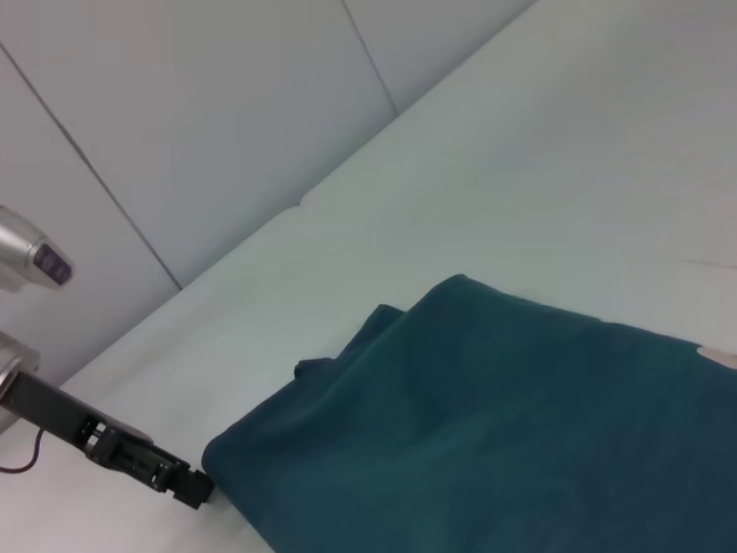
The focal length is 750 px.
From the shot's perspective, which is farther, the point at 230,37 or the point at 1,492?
the point at 230,37

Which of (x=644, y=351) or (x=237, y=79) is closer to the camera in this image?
(x=644, y=351)

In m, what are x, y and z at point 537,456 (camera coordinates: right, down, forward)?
(0.096, 0.102, 0.430)

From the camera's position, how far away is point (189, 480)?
522mm

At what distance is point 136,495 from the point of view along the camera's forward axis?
0.611m

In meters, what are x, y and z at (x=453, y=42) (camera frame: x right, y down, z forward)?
(0.124, -0.339, 1.106)

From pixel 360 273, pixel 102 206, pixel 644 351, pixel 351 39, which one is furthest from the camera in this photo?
pixel 351 39

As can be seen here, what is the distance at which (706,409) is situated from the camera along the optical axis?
40.3 centimetres

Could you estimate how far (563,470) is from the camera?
414 millimetres

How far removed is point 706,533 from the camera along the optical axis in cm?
34.6

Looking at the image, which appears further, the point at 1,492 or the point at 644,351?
the point at 1,492

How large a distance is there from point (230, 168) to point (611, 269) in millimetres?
563

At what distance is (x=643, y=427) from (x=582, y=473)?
0.042 m

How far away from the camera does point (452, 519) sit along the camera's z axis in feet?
1.384

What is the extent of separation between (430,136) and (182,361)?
0.409 metres

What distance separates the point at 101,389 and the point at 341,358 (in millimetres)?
347

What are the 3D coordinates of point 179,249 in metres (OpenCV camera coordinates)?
(-0.236, -0.033, 0.947)

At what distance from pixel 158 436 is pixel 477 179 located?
0.395m

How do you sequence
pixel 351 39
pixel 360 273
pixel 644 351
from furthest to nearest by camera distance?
pixel 351 39 > pixel 360 273 > pixel 644 351

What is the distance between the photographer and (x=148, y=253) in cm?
92.7

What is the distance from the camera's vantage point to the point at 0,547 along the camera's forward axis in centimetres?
65.3

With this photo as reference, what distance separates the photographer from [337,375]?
0.577 m

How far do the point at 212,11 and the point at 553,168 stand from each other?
463 millimetres
